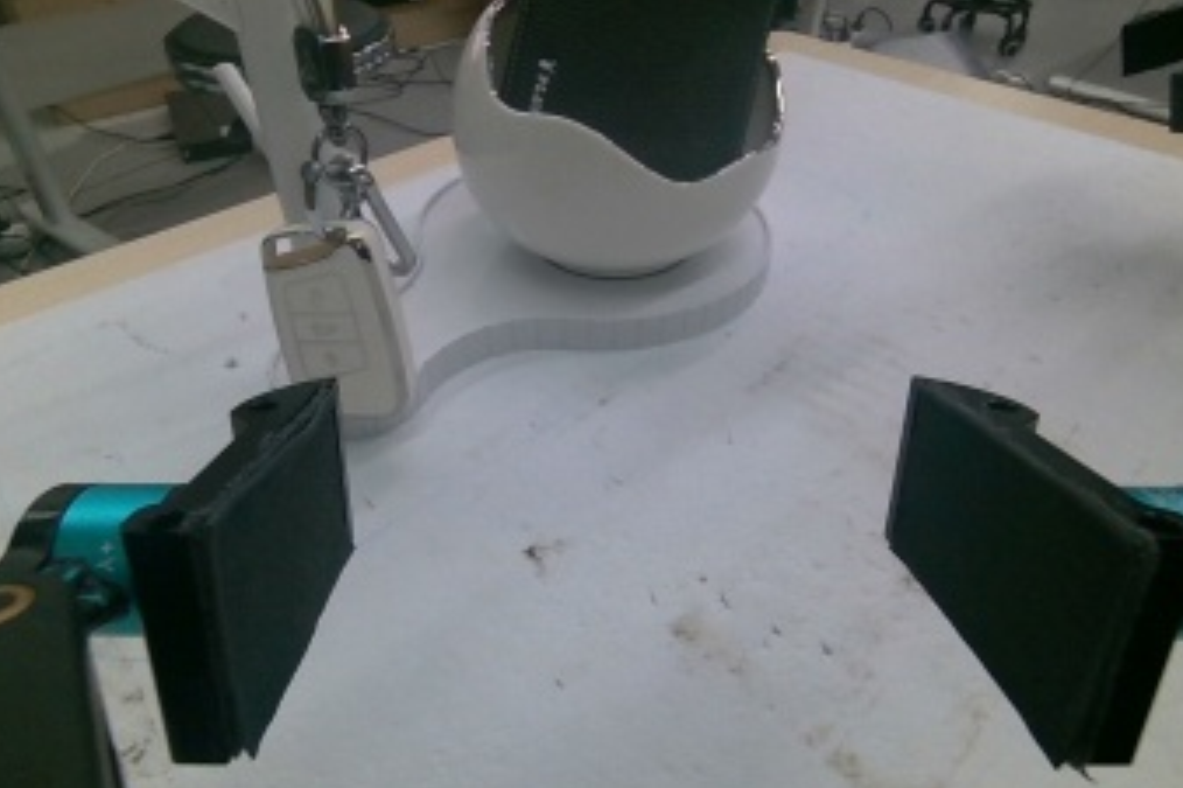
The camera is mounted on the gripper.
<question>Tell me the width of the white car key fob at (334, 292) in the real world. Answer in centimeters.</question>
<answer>Just about 4.0cm.</answer>
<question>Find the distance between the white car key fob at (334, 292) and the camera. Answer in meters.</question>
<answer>0.241m.</answer>
